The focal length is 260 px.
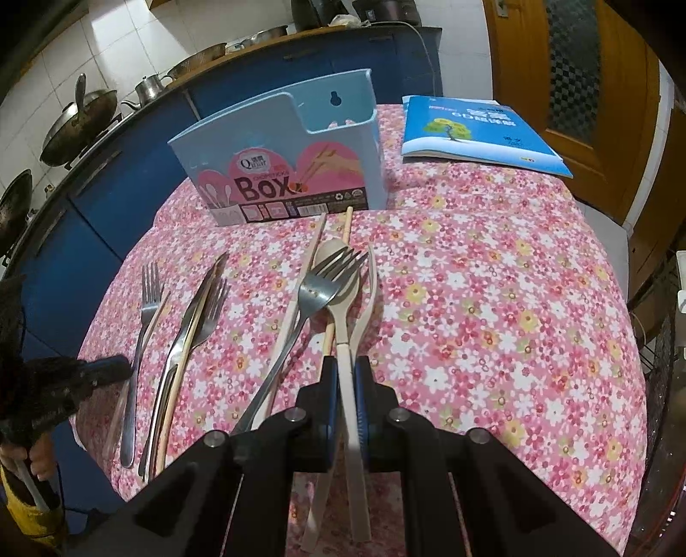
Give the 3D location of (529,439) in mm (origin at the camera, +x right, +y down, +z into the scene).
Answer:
(90, 69, 90)

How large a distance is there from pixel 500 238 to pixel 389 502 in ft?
0.581

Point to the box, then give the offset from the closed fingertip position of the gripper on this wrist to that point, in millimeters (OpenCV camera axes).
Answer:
(278,163), offset (-52, -141, 52)

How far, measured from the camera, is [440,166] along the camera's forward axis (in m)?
0.227

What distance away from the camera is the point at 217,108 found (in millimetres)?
487

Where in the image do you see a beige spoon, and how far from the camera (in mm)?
[332,257], 168 mm

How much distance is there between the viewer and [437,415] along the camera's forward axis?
112 mm

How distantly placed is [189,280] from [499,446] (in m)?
0.254

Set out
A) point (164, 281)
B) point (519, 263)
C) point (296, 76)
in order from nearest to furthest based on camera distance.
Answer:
point (519, 263) < point (164, 281) < point (296, 76)

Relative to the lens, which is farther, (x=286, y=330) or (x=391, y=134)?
(x=391, y=134)

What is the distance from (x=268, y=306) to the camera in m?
0.173

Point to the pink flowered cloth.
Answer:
(493, 321)

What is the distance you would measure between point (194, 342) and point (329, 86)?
235 mm

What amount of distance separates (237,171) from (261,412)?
18.6 cm

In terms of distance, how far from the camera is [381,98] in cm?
82.8

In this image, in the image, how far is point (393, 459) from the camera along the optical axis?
6.5cm

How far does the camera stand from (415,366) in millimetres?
129

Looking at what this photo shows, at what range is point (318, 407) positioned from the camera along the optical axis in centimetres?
8.5

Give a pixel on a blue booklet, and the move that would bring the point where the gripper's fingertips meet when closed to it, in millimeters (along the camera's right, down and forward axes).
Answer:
(472, 133), offset (154, -236, 116)

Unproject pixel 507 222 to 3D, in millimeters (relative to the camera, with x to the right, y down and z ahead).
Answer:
(123, -57, 165)

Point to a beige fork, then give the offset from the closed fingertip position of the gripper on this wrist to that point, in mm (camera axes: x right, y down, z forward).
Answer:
(372, 283), offset (16, -45, 30)

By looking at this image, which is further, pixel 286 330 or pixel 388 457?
pixel 286 330
